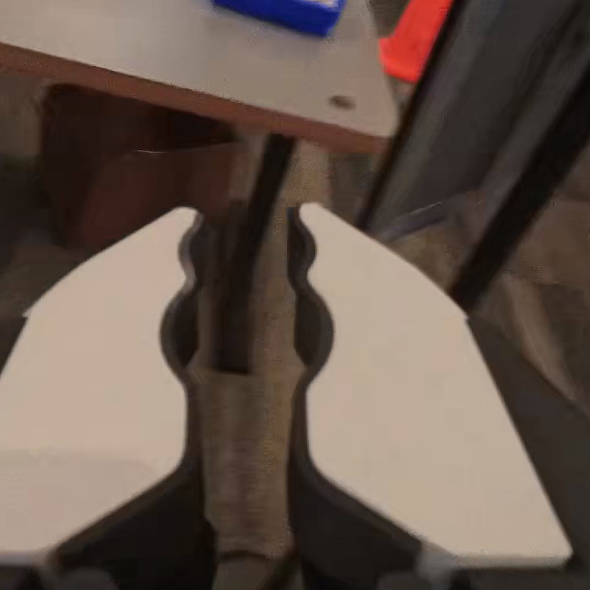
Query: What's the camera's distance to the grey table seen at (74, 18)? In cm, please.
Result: Its depth is about 76 cm.
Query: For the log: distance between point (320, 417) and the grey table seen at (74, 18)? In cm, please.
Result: About 83 cm apart.
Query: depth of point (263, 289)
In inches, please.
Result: About 58 in.
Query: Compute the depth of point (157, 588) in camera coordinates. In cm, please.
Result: About 89 cm.
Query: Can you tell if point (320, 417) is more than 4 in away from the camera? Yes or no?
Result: no
